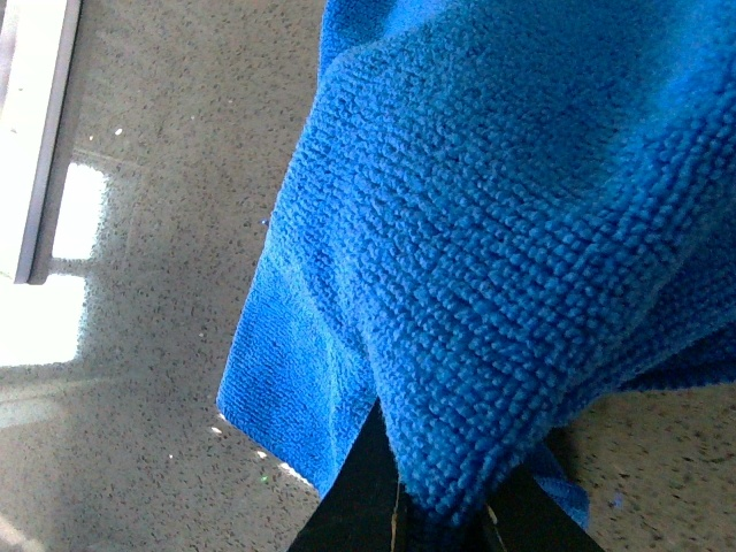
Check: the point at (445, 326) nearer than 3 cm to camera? No.
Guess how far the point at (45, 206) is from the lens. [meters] Approximately 0.375 m.
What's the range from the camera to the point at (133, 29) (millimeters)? 329 mm.
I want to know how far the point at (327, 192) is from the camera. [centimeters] It's 8.9 cm away.
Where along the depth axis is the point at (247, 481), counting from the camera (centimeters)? Somewhere near 24.6 cm.
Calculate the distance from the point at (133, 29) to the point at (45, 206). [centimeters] Straight line: 16.2 cm.
